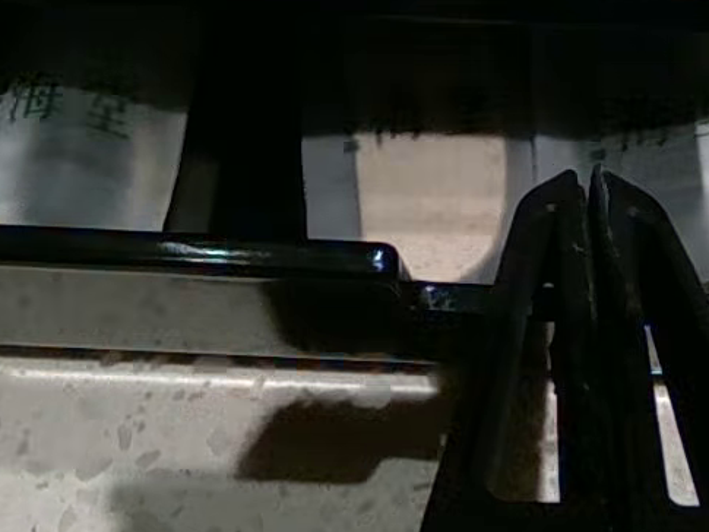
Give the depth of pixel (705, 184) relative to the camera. About 13.7 cm from the camera.
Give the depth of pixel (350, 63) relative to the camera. About 15.7 cm from the camera.
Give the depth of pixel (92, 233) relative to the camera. About 12.3 cm from the camera.
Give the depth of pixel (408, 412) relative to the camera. About 16.0 cm from the camera.
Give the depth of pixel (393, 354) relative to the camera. About 15.0 cm from the camera.
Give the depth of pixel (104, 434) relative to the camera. About 16.6 cm from the camera.
